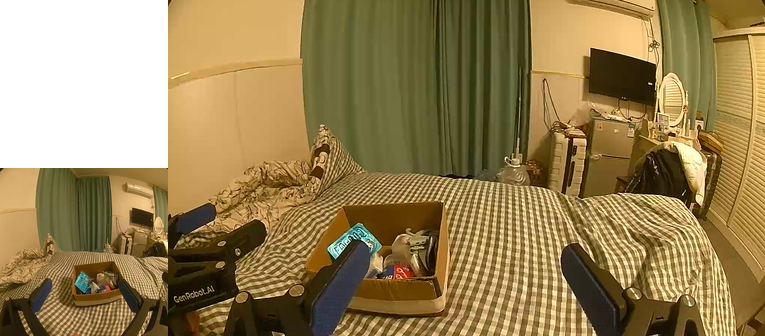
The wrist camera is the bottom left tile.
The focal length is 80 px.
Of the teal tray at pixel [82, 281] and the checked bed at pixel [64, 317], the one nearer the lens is the checked bed.
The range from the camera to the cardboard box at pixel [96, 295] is 25 cm.
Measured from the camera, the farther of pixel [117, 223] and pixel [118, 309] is pixel [117, 223].
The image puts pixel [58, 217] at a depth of 118 cm.
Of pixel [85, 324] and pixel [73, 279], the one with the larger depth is pixel [73, 279].
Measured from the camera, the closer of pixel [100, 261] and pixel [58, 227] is pixel [100, 261].
